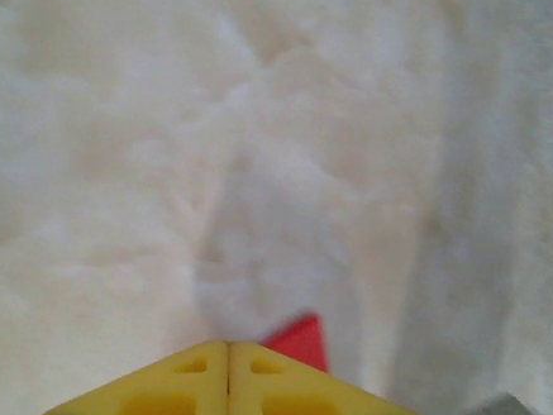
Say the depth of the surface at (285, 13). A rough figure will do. 20 centimetres
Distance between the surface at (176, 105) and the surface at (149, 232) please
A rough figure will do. 4 centimetres
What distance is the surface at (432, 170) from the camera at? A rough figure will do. 28 centimetres
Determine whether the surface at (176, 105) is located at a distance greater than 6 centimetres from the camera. yes
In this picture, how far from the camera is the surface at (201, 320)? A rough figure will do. 16 centimetres
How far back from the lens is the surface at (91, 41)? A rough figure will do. 14 centimetres
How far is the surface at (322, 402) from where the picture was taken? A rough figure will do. 7 centimetres
